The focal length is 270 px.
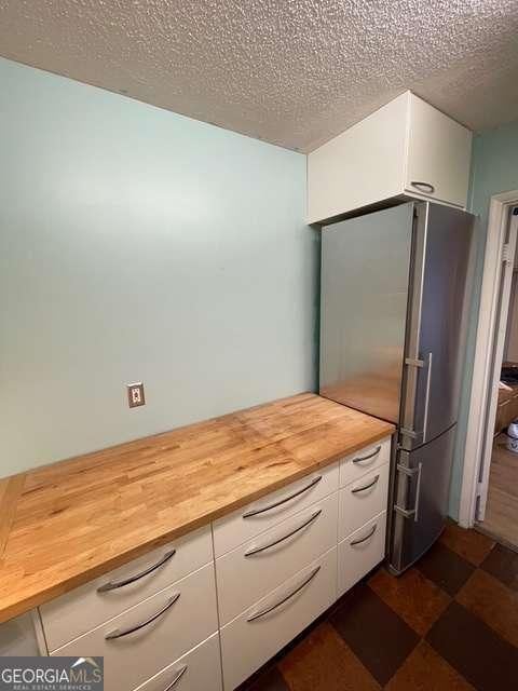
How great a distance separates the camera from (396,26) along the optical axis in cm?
84

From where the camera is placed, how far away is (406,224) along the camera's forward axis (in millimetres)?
1178

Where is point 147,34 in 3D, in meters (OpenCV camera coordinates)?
(-0.34, -0.96, 0.84)

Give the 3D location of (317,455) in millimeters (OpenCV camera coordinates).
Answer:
(232, 432, 1080)

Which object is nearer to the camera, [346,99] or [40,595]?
[40,595]

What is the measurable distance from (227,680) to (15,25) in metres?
2.16

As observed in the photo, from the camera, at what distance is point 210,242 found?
4.43 feet

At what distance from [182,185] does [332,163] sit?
0.80m

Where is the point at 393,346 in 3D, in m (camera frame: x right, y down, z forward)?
(0.64, 0.00, 1.29)

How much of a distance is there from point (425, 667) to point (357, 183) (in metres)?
2.09

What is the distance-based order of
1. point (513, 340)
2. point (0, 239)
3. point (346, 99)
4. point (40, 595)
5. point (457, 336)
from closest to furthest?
point (40, 595), point (0, 239), point (346, 99), point (457, 336), point (513, 340)

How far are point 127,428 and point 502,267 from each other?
2084mm

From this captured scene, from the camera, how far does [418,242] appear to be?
1.17m

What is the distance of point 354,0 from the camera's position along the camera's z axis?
76cm

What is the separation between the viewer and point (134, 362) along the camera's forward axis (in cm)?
122

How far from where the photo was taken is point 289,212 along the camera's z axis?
1593 mm

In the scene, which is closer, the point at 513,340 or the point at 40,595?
the point at 40,595

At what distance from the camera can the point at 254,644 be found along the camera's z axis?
0.98 metres

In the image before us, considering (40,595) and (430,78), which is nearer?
(40,595)

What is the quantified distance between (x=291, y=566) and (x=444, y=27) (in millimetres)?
1895

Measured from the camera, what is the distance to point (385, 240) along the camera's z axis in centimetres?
127

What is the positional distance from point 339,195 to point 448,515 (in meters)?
2.12

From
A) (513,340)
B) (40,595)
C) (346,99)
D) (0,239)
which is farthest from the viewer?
(513,340)
